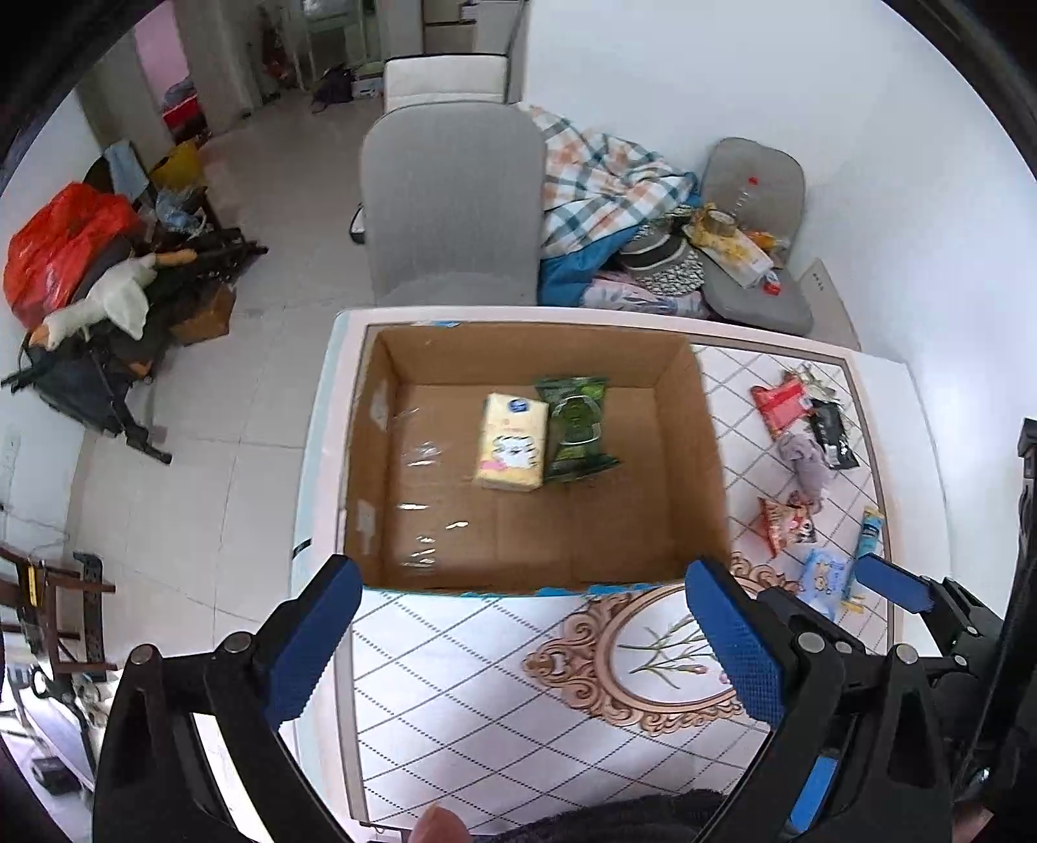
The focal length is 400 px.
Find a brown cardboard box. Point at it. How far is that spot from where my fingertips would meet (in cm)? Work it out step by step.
Where the fingertips would meet: pixel (521, 544), depth ≈ 13.1 cm
Brown cardboard box: pixel (422, 528), depth ≈ 39.6 cm
Ahead = object depth − fingertip depth = 39.6 − 13.1 = 26.5 cm
Right of the fingertips ≈ -10.3 cm
Down from the fingertips ≈ 5.6 cm
Straight-line distance = √(ahead² + right² + down²) = √(26.5² + (-10.3)² + 5.6²) = 29.0 cm
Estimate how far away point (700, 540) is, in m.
0.355
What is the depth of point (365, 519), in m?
0.343
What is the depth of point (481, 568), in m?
0.386
